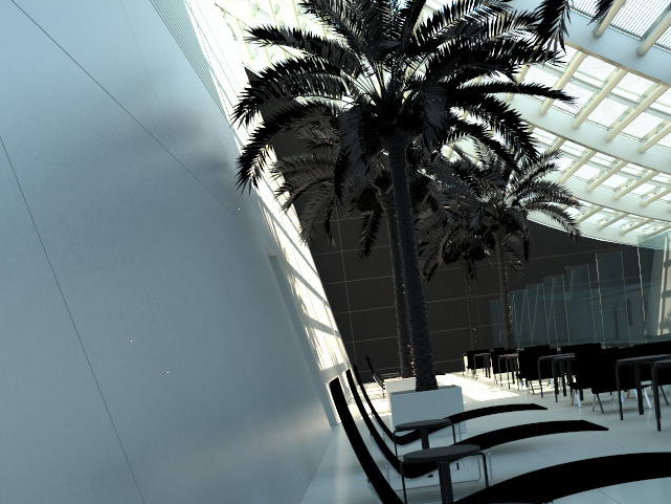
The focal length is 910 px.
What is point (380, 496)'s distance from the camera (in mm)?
4519

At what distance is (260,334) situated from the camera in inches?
393

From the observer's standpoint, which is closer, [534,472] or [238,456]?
[534,472]

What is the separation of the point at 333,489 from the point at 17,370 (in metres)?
5.97

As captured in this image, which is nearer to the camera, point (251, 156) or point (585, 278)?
point (251, 156)

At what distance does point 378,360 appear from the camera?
37.5 metres

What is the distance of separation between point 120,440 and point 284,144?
35177 millimetres

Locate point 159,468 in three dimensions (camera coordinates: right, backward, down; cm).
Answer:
(-81, -413, 98)

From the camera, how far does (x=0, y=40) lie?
449 centimetres

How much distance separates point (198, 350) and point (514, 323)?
2413 centimetres

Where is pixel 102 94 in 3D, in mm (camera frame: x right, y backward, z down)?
(-1501, -6399, -977)

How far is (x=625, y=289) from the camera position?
18000 millimetres

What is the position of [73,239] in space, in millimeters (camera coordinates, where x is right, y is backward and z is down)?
(-1174, -4316, -41)

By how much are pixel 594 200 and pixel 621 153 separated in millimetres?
6118

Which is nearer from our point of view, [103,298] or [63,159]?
[103,298]

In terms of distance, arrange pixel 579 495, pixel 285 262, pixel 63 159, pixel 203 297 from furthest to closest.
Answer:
pixel 285 262, pixel 203 297, pixel 579 495, pixel 63 159

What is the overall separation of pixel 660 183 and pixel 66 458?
27.5m

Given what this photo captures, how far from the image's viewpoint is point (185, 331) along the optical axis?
6014 millimetres

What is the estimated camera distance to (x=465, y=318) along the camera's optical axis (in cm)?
3753

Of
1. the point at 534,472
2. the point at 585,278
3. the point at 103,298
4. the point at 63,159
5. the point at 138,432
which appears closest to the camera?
the point at 138,432

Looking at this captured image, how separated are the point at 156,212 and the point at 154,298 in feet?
4.31

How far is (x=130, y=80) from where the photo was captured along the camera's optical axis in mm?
7854

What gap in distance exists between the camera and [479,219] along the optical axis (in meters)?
24.4
